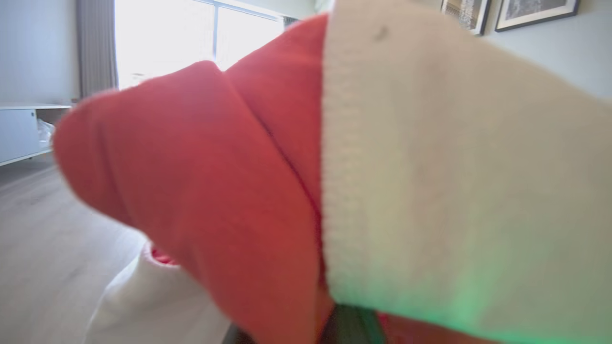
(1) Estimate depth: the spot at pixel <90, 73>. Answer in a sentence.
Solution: Judging by eye, the spot at pixel <90, 73> is 2.73 meters from the camera.
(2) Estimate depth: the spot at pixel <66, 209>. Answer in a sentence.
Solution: Judging by eye, the spot at pixel <66, 209> is 1.28 meters from the camera.
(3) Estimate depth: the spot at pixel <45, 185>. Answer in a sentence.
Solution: Judging by eye, the spot at pixel <45, 185> is 1.56 meters from the camera.
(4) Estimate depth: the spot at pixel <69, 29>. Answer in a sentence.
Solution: Judging by eye, the spot at pixel <69, 29> is 2.56 meters from the camera.
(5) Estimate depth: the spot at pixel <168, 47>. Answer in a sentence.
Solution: Judging by eye, the spot at pixel <168, 47> is 3.17 meters from the camera.
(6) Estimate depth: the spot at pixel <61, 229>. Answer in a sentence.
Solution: Judging by eye, the spot at pixel <61, 229> is 1.10 meters from the camera.
